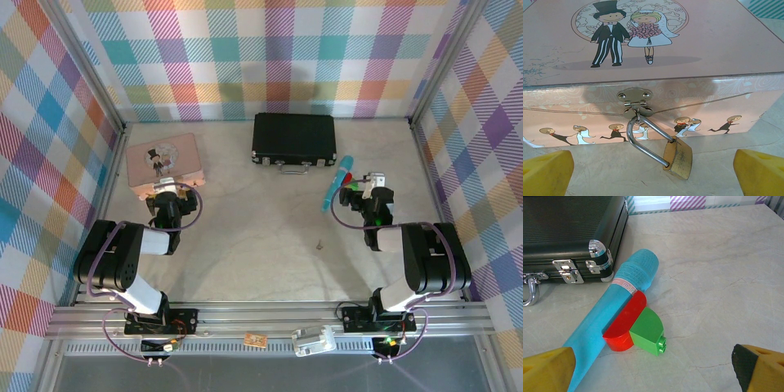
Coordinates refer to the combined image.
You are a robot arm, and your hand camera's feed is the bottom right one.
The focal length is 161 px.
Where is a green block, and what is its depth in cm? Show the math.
Location: (649, 337)
Endpoints: (635, 322), (665, 342)
Size in the image = sqrt((665 - 635)^2 + (342 - 322)^2) = 36 px
Actual size ≈ 3.4 cm
Depth = focal length * actual size / size in the image = 161 * 3.4 / 36 = 15.2 cm
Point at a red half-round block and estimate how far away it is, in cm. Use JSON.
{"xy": [623, 326], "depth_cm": 15.3}
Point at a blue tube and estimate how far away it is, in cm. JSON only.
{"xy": [614, 302], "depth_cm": 16.9}
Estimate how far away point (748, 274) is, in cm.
22.8
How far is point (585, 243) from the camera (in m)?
0.191
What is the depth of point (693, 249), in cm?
27.6
